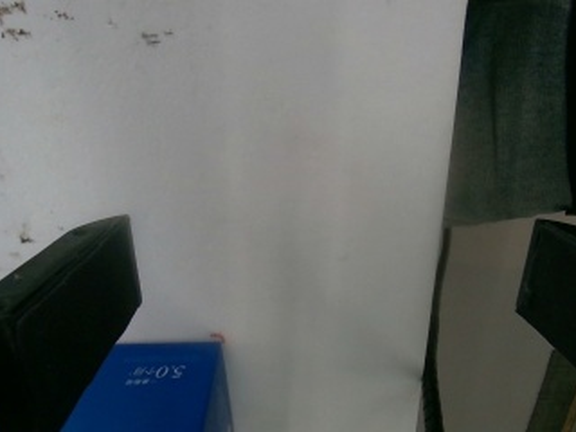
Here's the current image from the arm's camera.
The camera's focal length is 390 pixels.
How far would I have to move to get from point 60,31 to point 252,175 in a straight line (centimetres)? About 12 cm, straight-line.
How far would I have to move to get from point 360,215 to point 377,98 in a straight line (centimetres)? About 7 cm, straight-line.
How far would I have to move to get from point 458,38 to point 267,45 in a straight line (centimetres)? About 10 cm, straight-line.
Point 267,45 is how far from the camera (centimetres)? About 20 cm from the camera.
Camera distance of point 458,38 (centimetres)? Somewhere near 20 cm.
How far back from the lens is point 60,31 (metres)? Depth: 0.20 m.
